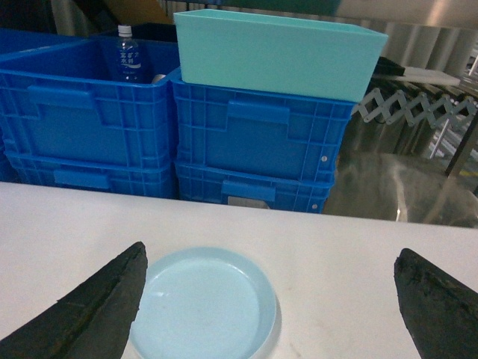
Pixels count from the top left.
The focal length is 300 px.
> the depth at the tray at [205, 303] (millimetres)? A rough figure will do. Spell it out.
Three hundred eighty-seven millimetres.
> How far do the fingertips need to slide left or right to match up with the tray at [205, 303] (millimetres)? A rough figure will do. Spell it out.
Sixty-one millimetres left.
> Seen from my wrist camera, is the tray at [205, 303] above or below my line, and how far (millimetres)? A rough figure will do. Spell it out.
Two hundred fifty-six millimetres down.
